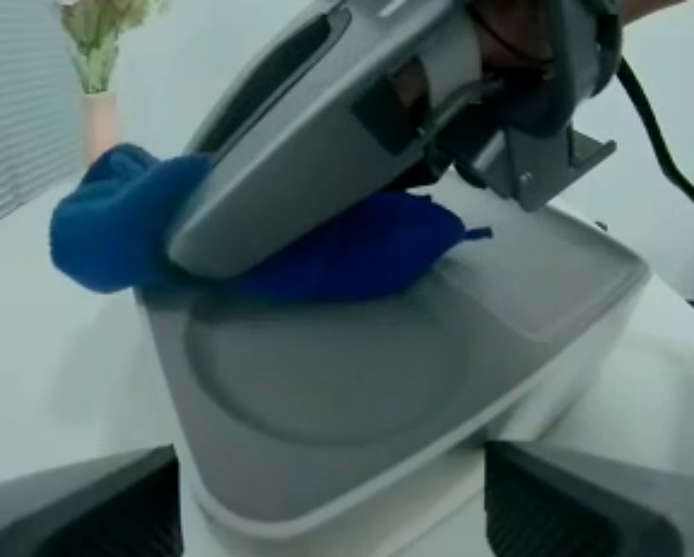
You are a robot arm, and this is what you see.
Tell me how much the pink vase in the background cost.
can't tell its price from the photo
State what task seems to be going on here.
moving a blue cloth into or out of a grey container
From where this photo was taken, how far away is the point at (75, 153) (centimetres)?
78.9
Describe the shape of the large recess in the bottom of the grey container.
rounded, like an oval
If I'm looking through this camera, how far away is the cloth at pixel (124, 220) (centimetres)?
10.4
